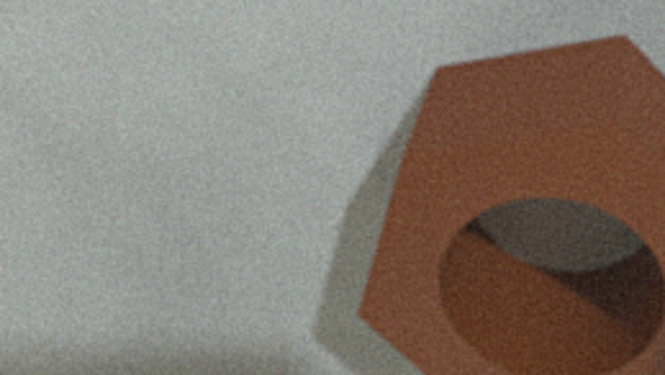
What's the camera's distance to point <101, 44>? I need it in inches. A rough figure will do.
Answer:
Close to 6in.
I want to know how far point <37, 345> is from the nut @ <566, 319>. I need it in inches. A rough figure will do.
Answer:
About 3in apart.
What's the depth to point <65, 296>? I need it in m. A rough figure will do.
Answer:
It's about 0.17m away.
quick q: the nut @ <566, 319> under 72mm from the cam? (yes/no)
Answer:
No.
